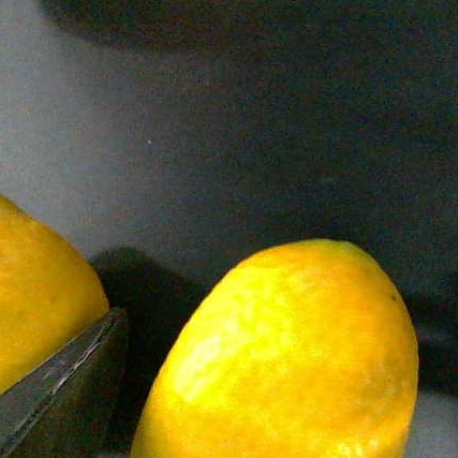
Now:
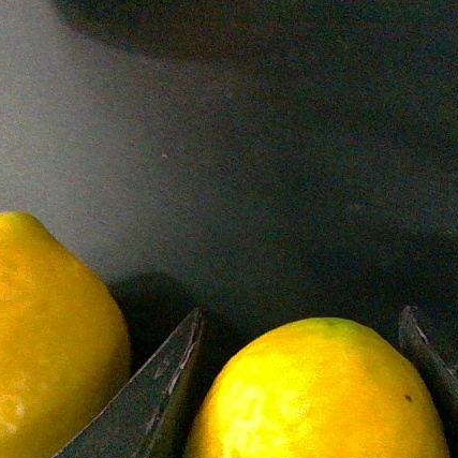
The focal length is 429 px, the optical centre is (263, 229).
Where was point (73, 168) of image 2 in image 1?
[64, 159]
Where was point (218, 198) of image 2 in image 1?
[200, 179]
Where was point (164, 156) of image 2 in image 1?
[148, 141]
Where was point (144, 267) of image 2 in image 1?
[132, 247]
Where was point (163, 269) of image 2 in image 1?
[150, 248]
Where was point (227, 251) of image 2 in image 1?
[210, 228]
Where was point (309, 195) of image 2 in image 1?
[287, 171]
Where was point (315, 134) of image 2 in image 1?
[291, 113]
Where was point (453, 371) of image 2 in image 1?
on the gripper
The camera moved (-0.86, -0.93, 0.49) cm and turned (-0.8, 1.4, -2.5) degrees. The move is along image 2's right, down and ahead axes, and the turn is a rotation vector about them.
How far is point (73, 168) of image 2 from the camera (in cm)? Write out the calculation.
Match in image 1: (64, 159)
Lens distortion: small
Without the rotation = (64, 159) rotated by (0.8, -1.4, 2.5) degrees = (54, 143)
Shift in y = 143 − 168 = -25 px
Pixels from centre = 143 − 229 = -86 px
Depth = (focal length × move down − pixels from centre × move ahead) ÷ shift = (429 × (-0.93) − (-86) × 0.49) ÷ (-25) = (-398.97 − (-42.14)) ÷ (-25) = -356.83 ÷ (-25) = 14.3 cm
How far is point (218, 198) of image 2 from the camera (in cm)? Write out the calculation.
Match in image 1: (200, 179)
Lens distortion: small
Without the rotation = (200, 179) rotated by (0.8, -1.4, 2.5) degrees = (192, 170)
Shift in y = 170 − 198 = -28 px
Pixels from centre = 170 − 229 = -59 px
Depth = (focal length × move down − pixels from centre × move ahead) ÷ shift = (429 × (-0.93) − (-59) × 0.49) ÷ (-28) = (-398.97 − (-28.91)) ÷ (-28) = -370.06 ÷ (-28) = 13.2 cm
